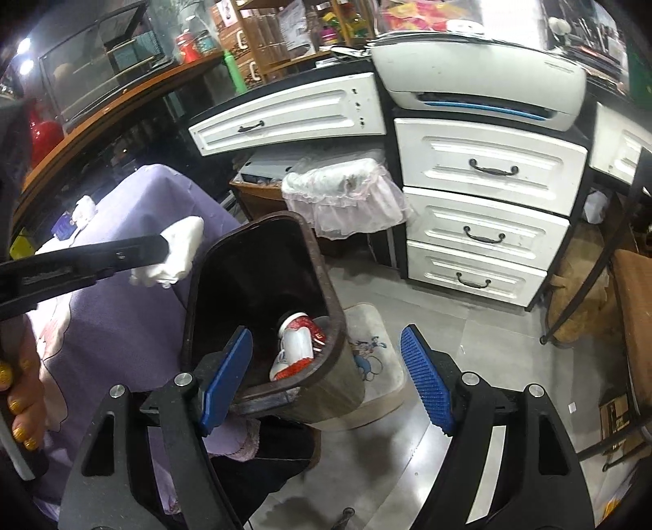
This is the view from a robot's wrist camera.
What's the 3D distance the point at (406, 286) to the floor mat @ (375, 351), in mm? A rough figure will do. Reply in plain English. The distance is about 403 mm.
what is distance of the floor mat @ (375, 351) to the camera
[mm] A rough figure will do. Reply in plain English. Roughly 522 mm from the viewpoint.
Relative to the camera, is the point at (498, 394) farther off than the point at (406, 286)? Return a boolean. False
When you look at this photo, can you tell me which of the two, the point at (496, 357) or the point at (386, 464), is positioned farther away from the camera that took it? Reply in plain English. The point at (496, 357), I'd say.
